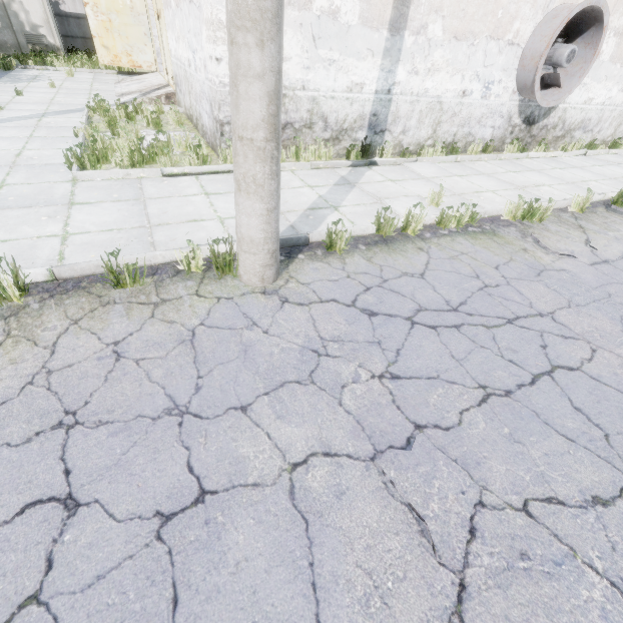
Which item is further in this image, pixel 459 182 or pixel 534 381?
pixel 459 182

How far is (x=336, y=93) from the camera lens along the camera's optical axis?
7109mm

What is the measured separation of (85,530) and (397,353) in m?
2.62

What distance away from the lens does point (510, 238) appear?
5.37 m

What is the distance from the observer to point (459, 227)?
5519 mm

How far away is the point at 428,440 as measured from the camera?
2.40 metres

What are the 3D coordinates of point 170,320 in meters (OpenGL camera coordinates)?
(-1.39, -0.08, -3.15)

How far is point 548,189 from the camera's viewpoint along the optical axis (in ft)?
25.3

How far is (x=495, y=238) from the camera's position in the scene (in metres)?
5.32

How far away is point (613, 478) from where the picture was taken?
7.73 ft

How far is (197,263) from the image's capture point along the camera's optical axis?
147 inches

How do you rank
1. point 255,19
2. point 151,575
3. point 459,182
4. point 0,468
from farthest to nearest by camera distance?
point 459,182, point 255,19, point 0,468, point 151,575

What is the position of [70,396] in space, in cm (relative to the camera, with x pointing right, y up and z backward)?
(-184, -64, -242)

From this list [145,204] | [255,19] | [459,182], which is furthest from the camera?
[459,182]

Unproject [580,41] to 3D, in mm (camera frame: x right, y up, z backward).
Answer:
(7320, 7358, -8854)

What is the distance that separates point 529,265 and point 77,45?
95.6 ft

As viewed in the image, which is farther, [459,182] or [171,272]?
[459,182]

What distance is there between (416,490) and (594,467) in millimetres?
1450

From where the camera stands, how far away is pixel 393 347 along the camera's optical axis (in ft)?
10.4

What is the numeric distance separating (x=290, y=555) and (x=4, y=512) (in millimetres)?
1671

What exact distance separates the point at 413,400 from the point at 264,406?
124cm

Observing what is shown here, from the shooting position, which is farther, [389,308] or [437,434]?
[389,308]

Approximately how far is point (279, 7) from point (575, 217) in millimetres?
6868
